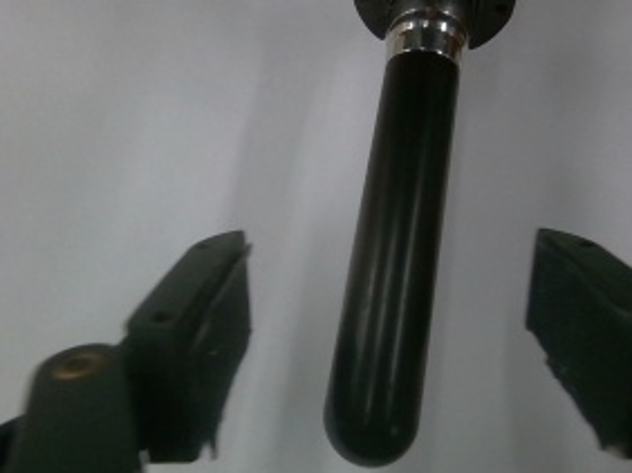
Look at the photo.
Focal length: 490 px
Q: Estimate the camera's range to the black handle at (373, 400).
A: 8.1 cm.
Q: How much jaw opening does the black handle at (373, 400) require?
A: 1.5 cm.
